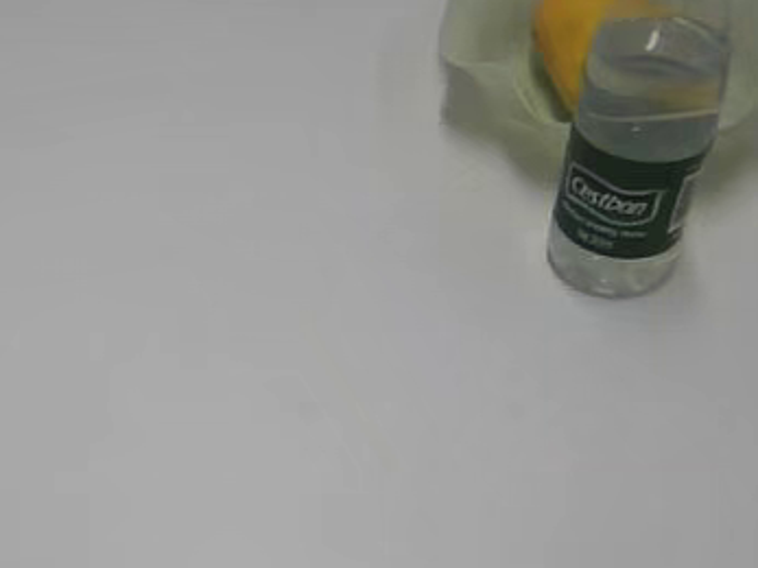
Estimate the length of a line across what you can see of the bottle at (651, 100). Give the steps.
Actual span: about 5.4 cm
Edge pixels: (583, 85), (718, 116)
Apparent span = sqrt((718 - 583)^2 + (116 - 85)^2) = 139 px
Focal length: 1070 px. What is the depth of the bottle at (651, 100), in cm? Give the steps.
Distance = focal length * actual span / apparent span = 1070 * 5.4 / 139 = 41.6 cm
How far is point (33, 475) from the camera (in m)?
0.432
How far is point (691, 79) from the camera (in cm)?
41.8
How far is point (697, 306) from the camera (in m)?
0.491
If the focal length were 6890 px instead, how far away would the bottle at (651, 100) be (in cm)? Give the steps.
Distance = focal length * actual span / apparent span = 6890 * 5.4 / 139 = 267.7 cm
